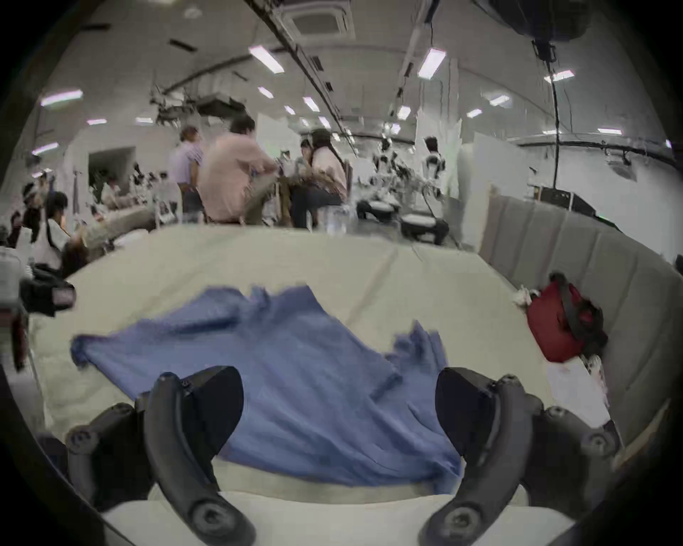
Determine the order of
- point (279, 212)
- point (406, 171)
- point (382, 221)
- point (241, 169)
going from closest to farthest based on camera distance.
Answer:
point (241, 169)
point (406, 171)
point (279, 212)
point (382, 221)

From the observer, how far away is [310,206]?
2012mm

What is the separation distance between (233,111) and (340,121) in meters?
4.064

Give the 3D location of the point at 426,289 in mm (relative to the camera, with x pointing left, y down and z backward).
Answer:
(-249, 48, -561)

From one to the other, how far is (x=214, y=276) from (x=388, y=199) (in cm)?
386.6

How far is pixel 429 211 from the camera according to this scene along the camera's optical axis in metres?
3.113

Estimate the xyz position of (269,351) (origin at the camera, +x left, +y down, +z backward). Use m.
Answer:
(0.121, 0.132, -0.311)

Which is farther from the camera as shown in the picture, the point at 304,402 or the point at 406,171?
the point at 406,171

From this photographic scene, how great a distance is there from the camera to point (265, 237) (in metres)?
0.853

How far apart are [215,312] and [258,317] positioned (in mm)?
102

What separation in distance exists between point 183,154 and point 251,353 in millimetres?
1910

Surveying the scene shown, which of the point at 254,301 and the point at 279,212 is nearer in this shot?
the point at 254,301

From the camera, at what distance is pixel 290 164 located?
67.20 inches

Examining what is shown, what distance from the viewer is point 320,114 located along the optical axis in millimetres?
6242

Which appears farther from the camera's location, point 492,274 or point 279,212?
point 279,212

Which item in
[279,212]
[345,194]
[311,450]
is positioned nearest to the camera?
[311,450]

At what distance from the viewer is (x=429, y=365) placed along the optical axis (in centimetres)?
30.1

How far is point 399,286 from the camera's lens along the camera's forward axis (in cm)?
56.5

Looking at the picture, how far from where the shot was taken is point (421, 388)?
0.262 m

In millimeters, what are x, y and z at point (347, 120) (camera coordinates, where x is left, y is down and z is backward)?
(-229, -6062, -6545)

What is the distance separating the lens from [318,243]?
828 mm

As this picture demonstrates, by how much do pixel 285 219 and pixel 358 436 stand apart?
211.2 cm

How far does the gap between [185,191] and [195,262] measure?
1283 millimetres
